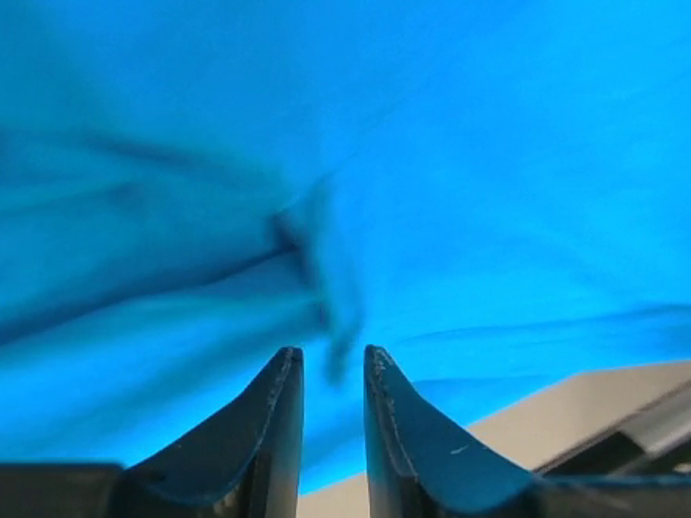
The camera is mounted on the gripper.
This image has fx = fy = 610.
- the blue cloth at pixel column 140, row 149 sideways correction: 4 cm to the left.
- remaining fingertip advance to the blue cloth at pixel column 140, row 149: 2 cm.
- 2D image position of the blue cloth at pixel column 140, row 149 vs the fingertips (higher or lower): Higher.
